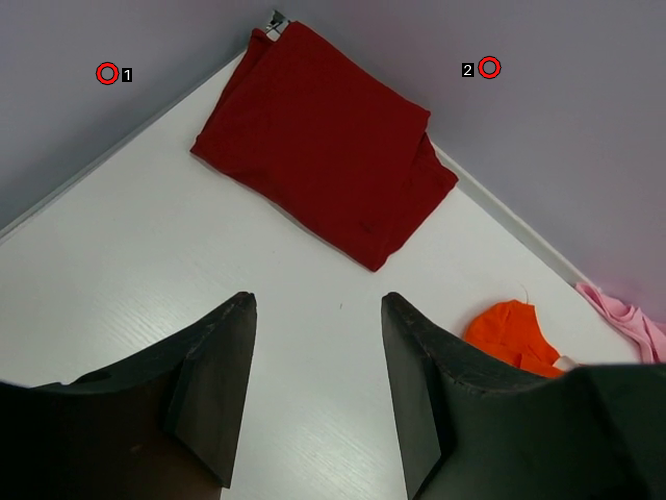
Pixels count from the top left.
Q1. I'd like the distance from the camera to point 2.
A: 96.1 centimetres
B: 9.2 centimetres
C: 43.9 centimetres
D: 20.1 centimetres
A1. C

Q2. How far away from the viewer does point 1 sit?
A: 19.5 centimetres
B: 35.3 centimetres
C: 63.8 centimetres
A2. B

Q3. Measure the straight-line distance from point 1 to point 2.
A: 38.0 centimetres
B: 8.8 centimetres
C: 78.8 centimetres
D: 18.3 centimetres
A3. A

